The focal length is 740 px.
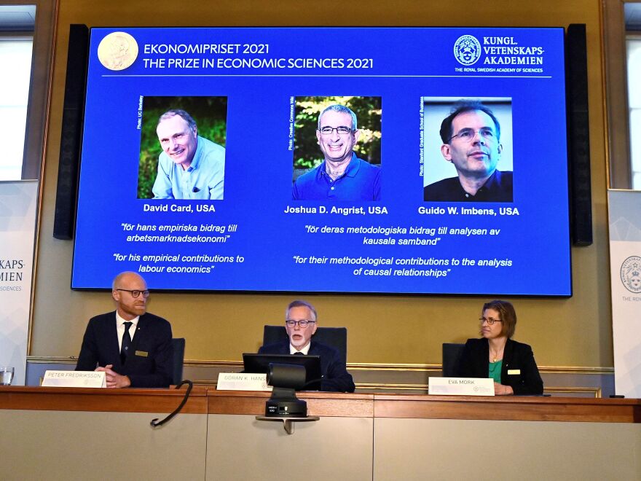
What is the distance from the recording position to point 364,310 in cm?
498

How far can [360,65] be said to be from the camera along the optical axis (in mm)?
5152

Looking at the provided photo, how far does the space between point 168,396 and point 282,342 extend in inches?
50.0

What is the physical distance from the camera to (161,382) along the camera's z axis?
146 inches

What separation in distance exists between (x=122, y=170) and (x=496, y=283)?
265 centimetres

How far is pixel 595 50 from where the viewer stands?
5.26 meters

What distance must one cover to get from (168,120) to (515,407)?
11.0ft

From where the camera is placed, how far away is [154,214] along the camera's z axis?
5.05 meters

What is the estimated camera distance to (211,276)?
496cm

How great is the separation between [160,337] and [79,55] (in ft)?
7.91

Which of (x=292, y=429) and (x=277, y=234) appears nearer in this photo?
(x=292, y=429)

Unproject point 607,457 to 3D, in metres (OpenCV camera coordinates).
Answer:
(1.06, 0.80, 2.73)

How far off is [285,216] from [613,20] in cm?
274

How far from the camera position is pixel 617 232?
4.89 metres

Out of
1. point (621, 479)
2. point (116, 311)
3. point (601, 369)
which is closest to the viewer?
point (621, 479)

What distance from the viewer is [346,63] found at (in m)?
5.16

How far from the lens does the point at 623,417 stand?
2779 millimetres

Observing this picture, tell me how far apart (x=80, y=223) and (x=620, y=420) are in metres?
3.66

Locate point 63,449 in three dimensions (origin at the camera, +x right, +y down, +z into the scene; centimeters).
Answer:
(-97, 79, 280)

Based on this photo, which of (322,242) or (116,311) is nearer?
(116,311)

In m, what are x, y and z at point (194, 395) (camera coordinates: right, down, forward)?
(-0.48, 0.59, 2.82)

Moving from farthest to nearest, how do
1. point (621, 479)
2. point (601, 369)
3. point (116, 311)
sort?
point (601, 369)
point (116, 311)
point (621, 479)
